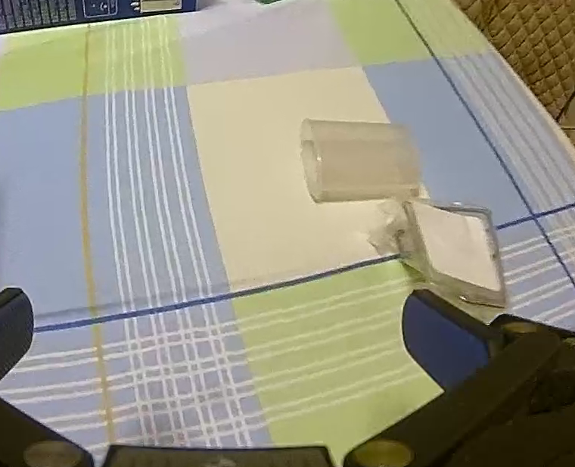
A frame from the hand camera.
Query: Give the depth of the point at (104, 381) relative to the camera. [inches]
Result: The point at (104, 381) sits about 10.6 in away.
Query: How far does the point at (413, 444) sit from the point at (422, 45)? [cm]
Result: Best guess: 46.2 cm.
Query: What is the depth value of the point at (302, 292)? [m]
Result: About 0.319 m from the camera.
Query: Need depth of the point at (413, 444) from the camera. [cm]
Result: About 6.8 cm.
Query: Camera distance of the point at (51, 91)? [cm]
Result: 37.6 cm from the camera.
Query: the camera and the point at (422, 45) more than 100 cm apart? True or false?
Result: False
